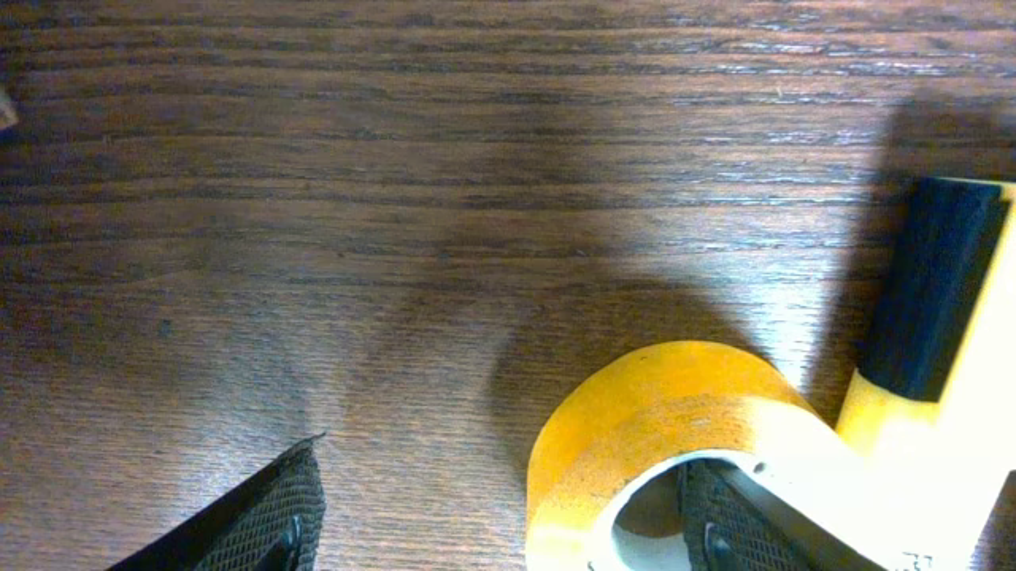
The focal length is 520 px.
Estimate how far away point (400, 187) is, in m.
0.087
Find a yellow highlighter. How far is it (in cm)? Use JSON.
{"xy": [926, 422], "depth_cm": 7.8}
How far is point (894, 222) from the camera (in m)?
0.085
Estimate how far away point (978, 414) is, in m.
0.076
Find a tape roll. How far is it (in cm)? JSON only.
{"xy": [689, 402], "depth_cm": 7.8}
